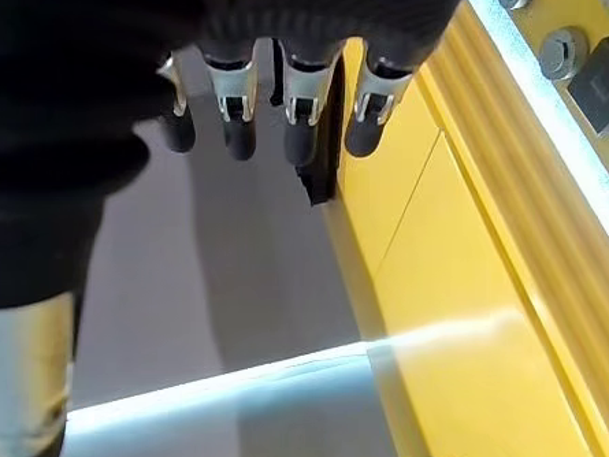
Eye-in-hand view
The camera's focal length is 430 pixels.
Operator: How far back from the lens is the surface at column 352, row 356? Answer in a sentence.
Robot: Relative to the camera, the surface at column 352, row 356 sits at a depth of 948 millimeters.
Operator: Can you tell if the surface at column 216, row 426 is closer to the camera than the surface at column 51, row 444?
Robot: No.
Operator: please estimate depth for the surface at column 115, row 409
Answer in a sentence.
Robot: The camera is separated from the surface at column 115, row 409 by 831 millimeters.
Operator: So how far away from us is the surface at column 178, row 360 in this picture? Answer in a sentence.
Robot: In this image, the depth of the surface at column 178, row 360 is roughly 883 millimeters.
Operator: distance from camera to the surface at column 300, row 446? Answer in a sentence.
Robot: The estimated depth of the surface at column 300, row 446 from the camera is 860 millimeters.
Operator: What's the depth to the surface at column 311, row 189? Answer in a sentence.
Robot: The surface at column 311, row 189 is at a depth of 768 millimeters.
